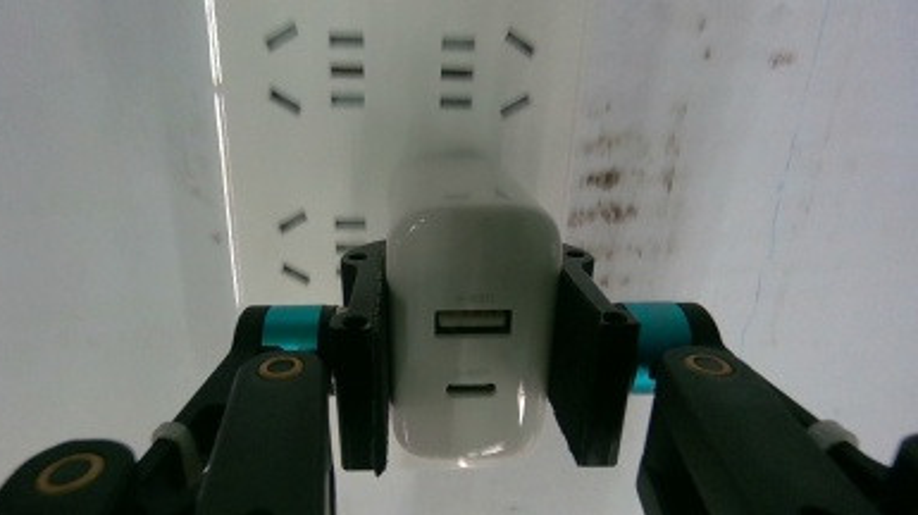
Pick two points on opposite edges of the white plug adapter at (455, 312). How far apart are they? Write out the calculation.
Actual size: about 3.0 cm
Edges: (392, 312), (554, 312)
Size in pixels = 554 - 392 = 162 px
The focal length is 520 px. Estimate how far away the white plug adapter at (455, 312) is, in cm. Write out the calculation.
Depth = focal length * actual size / size in pixels = 520 * 3.0 / 162 = 9.6 cm
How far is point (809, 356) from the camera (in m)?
0.192
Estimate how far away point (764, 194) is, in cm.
16.8
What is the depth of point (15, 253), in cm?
15.7
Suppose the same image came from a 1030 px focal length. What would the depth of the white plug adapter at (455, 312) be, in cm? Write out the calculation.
Depth = focal length * actual size / size in pixels = 1030 * 3.0 / 162 = 19.1 cm
